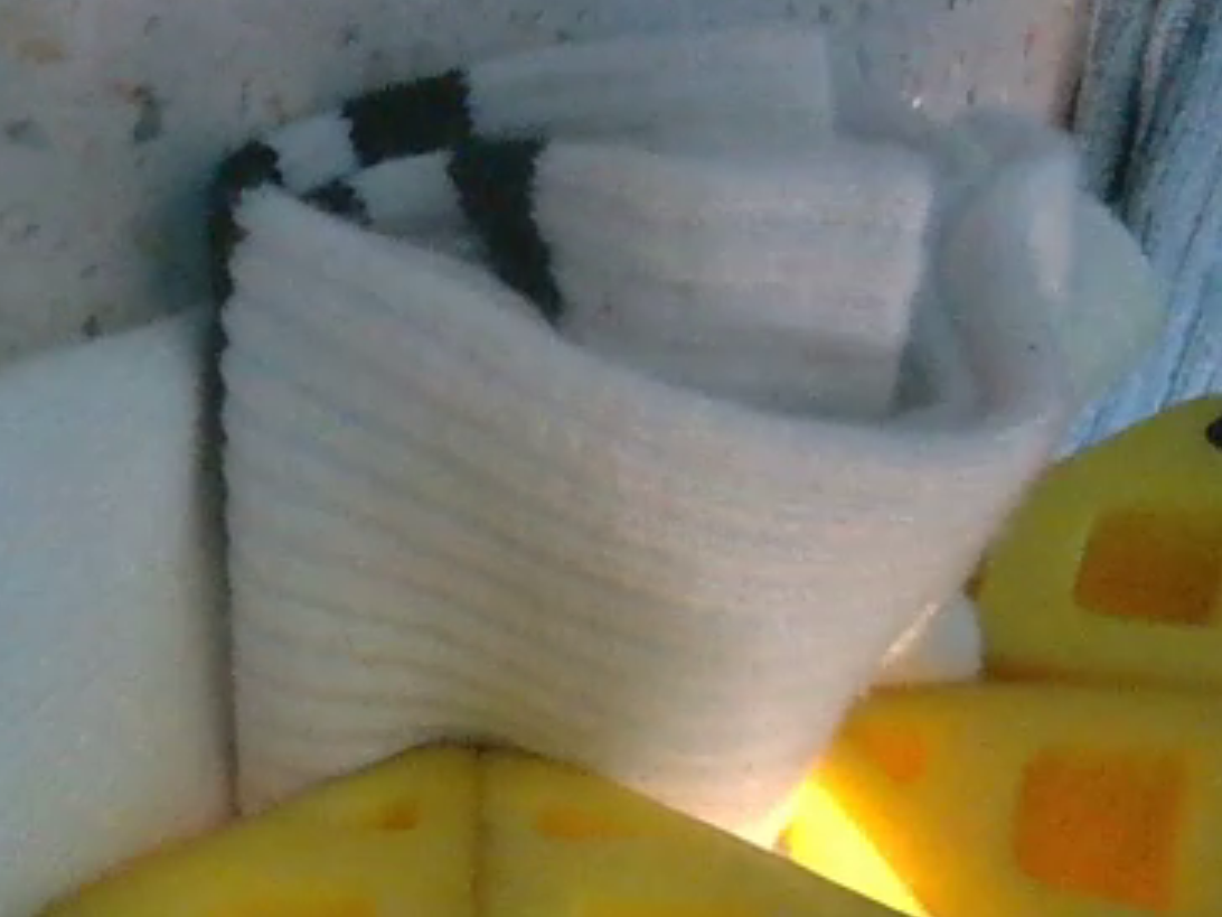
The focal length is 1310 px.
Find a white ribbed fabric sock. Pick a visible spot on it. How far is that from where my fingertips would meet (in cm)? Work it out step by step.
Where the fingertips would meet: pixel (474, 824), depth ≈ 9.3 cm
White ribbed fabric sock: pixel (646, 377), depth ≈ 7.0 cm
Ahead = object depth - fingertip depth = 7.0 - 9.3 = -2.3 cm
Right of the fingertips ≈ 0.9 cm
Down from the fingertips ≈ -3.2 cm
Straight-line distance = √(ahead² + right² + down²) = √((-2.3)² + 0.9² + (-3.2)²) = 4.0 cm
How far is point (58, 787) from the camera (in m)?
0.069
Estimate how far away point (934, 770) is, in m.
0.088
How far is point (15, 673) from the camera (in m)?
0.066
